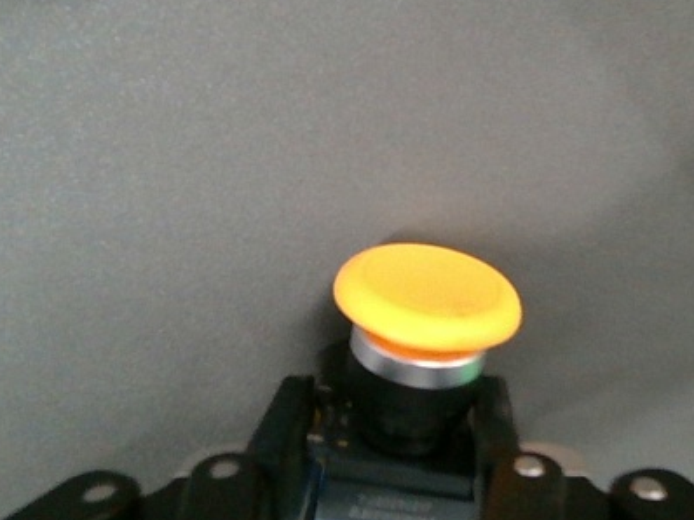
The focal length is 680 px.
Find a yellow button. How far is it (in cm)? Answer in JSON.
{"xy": [428, 297], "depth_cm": 13.6}
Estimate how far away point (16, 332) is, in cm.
15.6
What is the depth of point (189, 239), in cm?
15.4
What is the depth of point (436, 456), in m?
0.141
